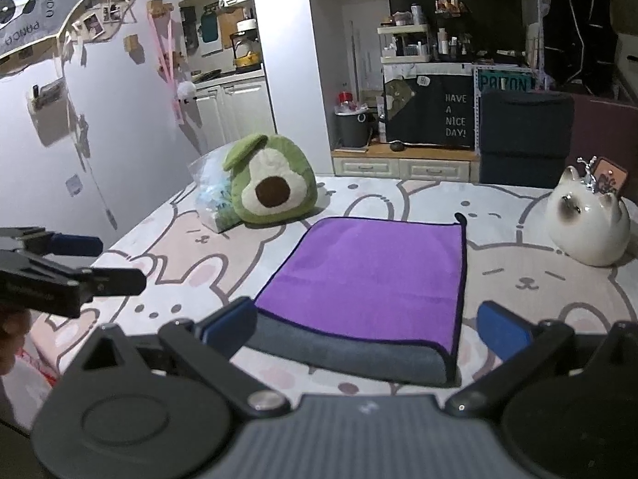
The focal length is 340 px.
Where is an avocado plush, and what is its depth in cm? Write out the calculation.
Pixel: (274, 185)
Edge pixels: (259, 134), (281, 221)
Size in the image = sqrt((281 - 259)^2 + (221 - 134)^2) = 90 px
Real size: about 18.3 cm
Distance from the camera = focal length * real size / size in the image = 340 * 18.3 / 90 = 69.1 cm
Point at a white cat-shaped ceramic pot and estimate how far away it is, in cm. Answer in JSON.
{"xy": [589, 224], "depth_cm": 44.9}
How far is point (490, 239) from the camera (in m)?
0.57
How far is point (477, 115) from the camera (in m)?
2.07
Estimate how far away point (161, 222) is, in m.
0.75
